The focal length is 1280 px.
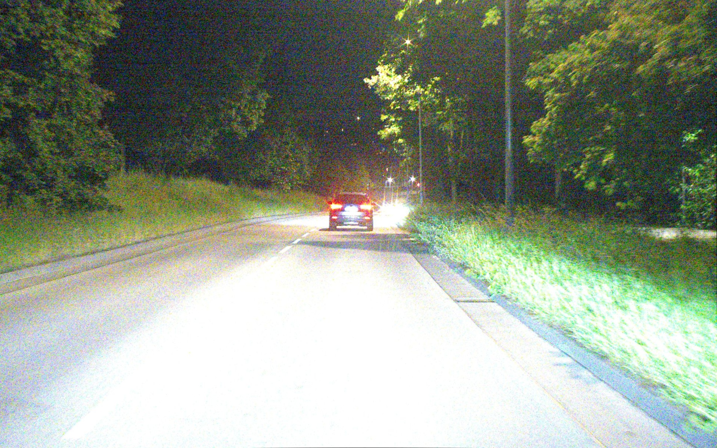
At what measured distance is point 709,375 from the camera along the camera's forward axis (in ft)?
25.9

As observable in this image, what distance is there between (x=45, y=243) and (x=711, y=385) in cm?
1720

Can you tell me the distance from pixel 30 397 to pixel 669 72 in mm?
6759

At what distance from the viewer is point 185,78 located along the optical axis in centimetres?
5276

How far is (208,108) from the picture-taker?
5303 centimetres

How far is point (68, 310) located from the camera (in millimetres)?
15882

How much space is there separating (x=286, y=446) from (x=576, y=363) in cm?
446

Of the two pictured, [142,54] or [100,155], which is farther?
[142,54]

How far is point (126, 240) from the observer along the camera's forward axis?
101 ft

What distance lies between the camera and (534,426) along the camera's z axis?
27.8 feet

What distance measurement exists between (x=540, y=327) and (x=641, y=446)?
6521 mm

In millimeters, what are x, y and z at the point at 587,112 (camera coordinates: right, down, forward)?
(2454, -1129, 13590)

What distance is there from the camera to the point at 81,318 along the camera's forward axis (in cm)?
1492

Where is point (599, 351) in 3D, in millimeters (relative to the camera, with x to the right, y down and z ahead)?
(2121, 1140, 11126)

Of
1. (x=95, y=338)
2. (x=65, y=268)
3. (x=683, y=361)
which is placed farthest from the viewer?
(x=65, y=268)

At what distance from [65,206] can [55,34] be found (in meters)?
3.99

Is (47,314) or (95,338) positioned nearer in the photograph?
(95,338)

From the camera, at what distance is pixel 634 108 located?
13413 millimetres

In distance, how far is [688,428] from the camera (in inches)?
314

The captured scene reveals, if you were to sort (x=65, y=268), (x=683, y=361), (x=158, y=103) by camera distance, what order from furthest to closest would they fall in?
(x=158, y=103) > (x=65, y=268) > (x=683, y=361)

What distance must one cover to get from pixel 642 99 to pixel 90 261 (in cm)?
1533

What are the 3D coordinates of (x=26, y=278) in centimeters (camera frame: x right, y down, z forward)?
(-544, 97, 2112)

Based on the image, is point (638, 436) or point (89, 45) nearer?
point (638, 436)
